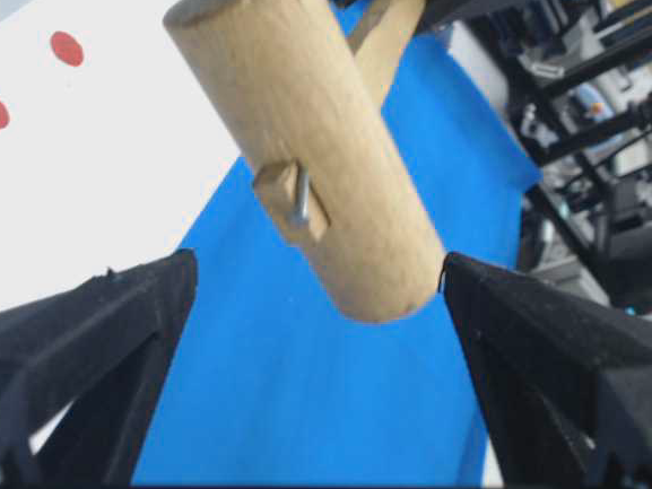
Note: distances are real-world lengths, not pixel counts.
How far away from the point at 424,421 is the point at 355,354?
3.01 inches

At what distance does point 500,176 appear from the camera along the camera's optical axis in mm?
724

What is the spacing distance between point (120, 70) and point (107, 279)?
291mm

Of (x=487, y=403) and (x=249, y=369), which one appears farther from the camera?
(x=249, y=369)

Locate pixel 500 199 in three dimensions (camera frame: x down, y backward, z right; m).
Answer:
(-0.043, -0.709, 0.166)

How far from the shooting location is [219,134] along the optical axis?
0.465 metres

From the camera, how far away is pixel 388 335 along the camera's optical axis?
0.526 m

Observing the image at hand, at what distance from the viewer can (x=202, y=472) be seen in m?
0.378

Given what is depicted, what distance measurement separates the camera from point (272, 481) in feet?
1.344

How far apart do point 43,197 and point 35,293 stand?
1.95 inches

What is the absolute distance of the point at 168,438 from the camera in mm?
370

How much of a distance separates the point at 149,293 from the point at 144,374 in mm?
17

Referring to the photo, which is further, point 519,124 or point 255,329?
point 519,124

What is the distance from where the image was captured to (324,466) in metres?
0.441

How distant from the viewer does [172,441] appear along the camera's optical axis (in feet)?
1.218

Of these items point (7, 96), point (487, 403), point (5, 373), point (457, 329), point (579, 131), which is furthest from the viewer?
point (579, 131)

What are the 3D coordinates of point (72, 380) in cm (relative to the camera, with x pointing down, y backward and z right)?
(2.0, -10.7, -3.6)

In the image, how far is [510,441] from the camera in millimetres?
133

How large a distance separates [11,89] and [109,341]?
271 mm

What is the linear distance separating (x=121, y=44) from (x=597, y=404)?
14.81 inches

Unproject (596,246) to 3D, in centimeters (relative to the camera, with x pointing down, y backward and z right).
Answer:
(0.3, -78.1, 28.2)

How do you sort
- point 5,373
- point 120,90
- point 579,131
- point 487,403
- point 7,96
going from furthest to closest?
point 579,131, point 120,90, point 7,96, point 487,403, point 5,373

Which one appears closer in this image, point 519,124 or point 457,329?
point 457,329
